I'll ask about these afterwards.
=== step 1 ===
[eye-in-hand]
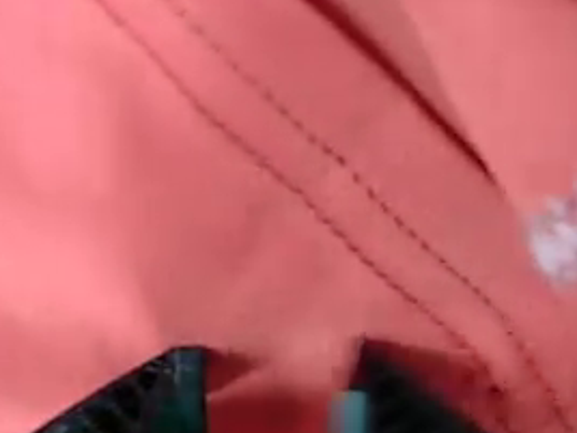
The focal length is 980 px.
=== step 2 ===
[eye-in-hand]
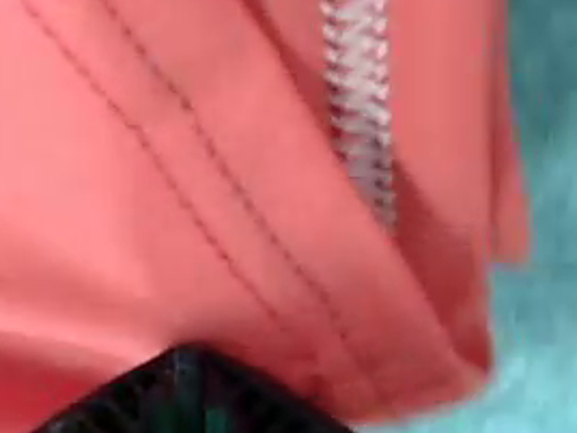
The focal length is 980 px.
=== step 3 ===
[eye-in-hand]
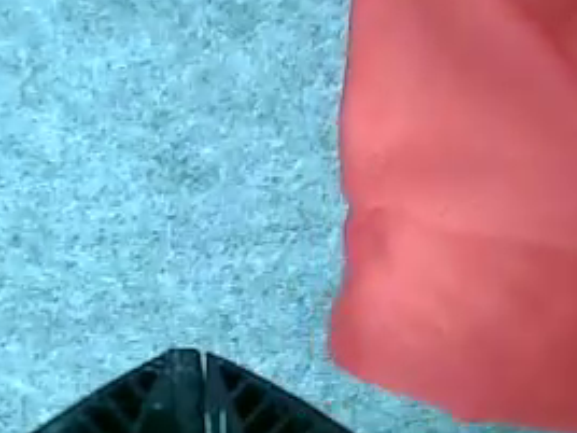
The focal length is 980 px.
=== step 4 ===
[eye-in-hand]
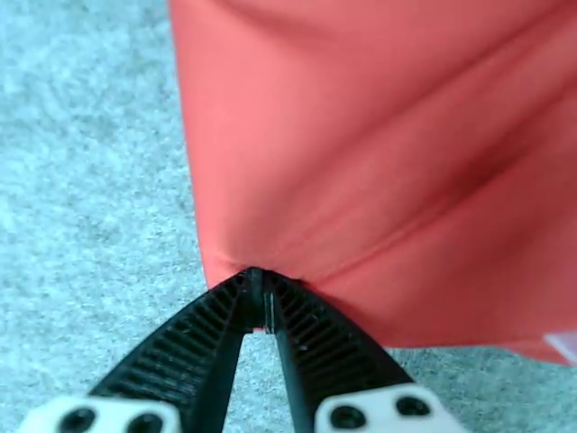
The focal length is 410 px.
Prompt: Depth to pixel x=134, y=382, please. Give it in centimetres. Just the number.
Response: 8.5

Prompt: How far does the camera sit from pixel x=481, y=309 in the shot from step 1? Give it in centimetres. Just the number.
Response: 12.9

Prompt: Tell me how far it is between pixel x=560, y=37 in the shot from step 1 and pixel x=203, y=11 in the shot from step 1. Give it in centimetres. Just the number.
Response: 4.2

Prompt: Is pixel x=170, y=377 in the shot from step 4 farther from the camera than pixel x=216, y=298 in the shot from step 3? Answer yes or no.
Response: no

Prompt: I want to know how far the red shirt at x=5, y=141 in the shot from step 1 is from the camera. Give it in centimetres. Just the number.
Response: 12.5

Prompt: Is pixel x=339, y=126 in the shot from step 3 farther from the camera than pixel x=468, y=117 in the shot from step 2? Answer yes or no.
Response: yes

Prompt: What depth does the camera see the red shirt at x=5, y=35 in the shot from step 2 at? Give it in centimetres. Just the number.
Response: 11.6

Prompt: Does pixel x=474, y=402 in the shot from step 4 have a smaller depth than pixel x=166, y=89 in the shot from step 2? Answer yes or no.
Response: no

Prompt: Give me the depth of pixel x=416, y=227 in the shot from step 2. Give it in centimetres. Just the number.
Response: 13.4

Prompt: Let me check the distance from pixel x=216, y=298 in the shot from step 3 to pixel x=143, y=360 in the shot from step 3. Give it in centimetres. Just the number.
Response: 2.3

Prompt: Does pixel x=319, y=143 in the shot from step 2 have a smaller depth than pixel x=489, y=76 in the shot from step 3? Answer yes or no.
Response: yes

